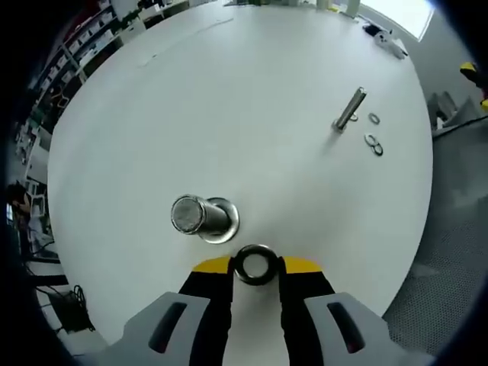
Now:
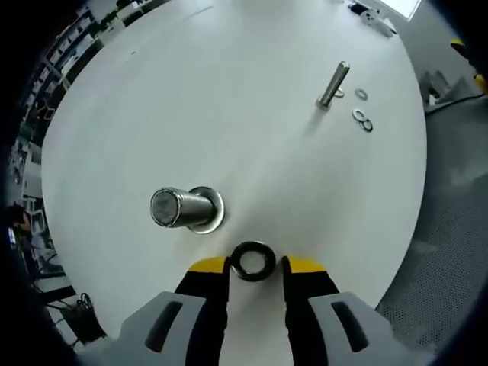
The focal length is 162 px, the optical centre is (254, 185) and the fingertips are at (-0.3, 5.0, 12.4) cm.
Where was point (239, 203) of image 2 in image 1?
[253, 217]
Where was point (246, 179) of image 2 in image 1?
[261, 194]
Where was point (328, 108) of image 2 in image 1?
[342, 131]
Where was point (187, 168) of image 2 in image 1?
[201, 177]
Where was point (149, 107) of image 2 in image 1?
[166, 111]
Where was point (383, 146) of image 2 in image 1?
[392, 170]
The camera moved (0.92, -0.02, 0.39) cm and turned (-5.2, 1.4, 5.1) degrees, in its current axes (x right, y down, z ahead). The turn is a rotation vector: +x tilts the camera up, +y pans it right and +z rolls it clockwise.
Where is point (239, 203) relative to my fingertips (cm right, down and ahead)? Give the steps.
Match in image 1: (253, 217)
Lens distortion: small
Without the rotation = (253, 217) rotated by (5.2, -1.4, -5.1) degrees = (251, 202)
Parallax in x = 251 - 239 = 12 px
Pixels from centre = 251 - 254 = -3 px
Depth = (focal length * move right - pixels from centre * move ahead) / parallax = (162 * 0.92 - (-3) * 0.39) / 12 = (149.04 - (-1.17)) / 12 = 150.21 / 12 = 12.5 cm
Right of the camera = (x - centre x) * depth / focal length = (239 - 254) * 12.5 / 162 = -1.2 cm
Down from the camera = (y - centre y) * depth / focal length = (203 - 185) * 12.5 / 162 = 1.4 cm
Offset = (right, down, depth) - fingertips = (-1.2, 1.4, 12.5) - (-0.3, 5.0, 12.4) = (-0.9, -3.6, 0.1) cm
Is that point where the fingertips would close? no
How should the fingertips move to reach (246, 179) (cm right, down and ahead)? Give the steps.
Match in image 1: (261, 194)
Lens distortion: small
Without the rotation = (261, 194) rotated by (5.2, -1.4, -5.1) degrees = (257, 179)
Parallax in x = 257 - 246 = 11 px
Pixels from centre = 257 - 254 = 3 px
Depth = (focal length * move right - pixels from centre * move ahead) / parallax = (162 * 0.92 - 3 * 0.39) / 11 = (149.04 - 1.17) / 11 = 147.87 / 11 = 13.4 cm
Right of the camera = (x - centre x) * depth / focal length = (246 - 254) * 13.4 / 162 = -0.7 cm
Down from the camera = (y - centre y) * depth / focal length = (179 - 185) * 13.4 / 162 = -0.5 cm
Offset = (right, down, depth) - fingertips = (-0.7, -0.5, 13.4) - (-0.3, 5.0, 12.4) = (-0.4, -5.5, 1.0) cm
Is that point where the fingertips would close? no
